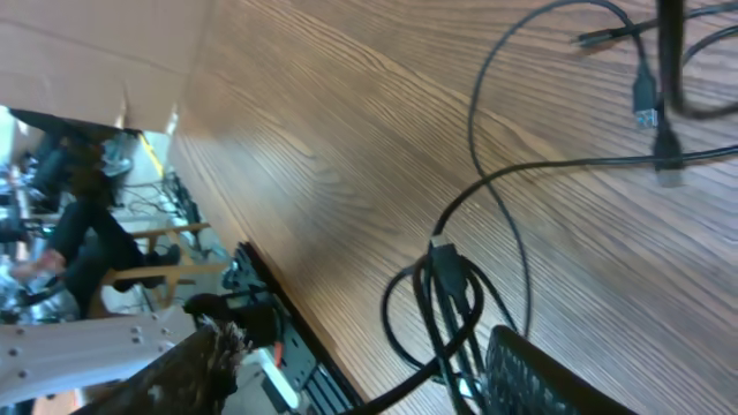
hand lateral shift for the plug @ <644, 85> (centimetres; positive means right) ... +21
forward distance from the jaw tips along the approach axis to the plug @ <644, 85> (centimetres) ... 23
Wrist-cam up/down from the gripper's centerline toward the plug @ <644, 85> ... up
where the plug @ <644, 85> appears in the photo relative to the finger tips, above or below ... above
